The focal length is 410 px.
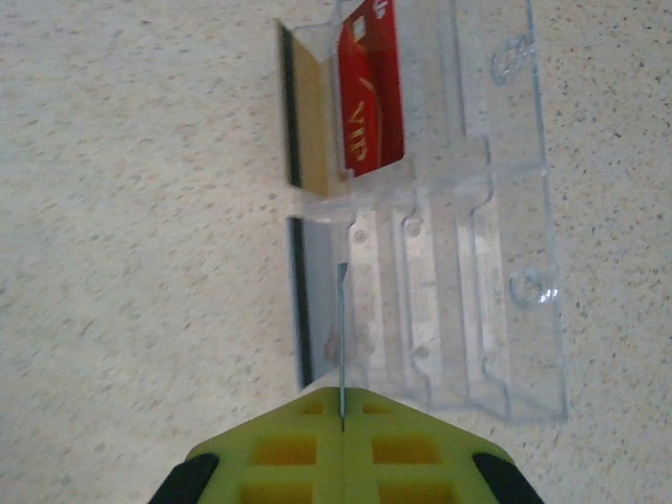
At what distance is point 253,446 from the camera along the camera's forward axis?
0.067 meters

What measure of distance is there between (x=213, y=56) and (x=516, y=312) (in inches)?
9.68

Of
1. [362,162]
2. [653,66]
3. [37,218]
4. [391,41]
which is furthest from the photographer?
[653,66]

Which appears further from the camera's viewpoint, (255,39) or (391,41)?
(255,39)

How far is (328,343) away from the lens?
0.765 ft

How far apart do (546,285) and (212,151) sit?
0.223 meters

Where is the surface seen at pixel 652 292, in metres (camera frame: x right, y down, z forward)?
(0.201, 0.023, 0.260)

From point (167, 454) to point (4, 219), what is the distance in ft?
0.560

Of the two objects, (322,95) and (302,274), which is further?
(322,95)

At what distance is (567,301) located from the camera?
0.844 ft

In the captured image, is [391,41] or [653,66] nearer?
[391,41]

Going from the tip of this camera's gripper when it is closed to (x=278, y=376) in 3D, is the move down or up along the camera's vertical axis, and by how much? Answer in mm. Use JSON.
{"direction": "down", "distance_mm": 38}

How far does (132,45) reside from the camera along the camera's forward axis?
0.251 m

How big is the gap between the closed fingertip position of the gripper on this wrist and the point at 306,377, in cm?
11.5

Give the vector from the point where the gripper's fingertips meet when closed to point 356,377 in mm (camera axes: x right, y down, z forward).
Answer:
(10, 39, 156)

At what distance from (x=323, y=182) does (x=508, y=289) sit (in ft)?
0.434

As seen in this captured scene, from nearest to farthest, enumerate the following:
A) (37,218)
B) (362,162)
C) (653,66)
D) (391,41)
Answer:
1. (391,41)
2. (362,162)
3. (37,218)
4. (653,66)

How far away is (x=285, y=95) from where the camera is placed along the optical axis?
0.205 m

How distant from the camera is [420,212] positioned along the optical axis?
255mm

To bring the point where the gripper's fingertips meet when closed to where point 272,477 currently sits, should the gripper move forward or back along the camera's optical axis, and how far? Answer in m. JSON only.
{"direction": "back", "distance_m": 0.035}

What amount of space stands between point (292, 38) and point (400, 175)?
0.098 m

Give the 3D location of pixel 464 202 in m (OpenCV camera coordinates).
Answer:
(0.079, -0.034, 0.257)

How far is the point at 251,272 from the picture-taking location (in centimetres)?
24.8

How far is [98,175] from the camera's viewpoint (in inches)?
9.71

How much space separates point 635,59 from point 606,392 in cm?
21.6

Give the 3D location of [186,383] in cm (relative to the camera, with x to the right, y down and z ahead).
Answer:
(-9.0, 7.6, 24.5)

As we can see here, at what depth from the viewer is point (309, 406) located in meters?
0.080
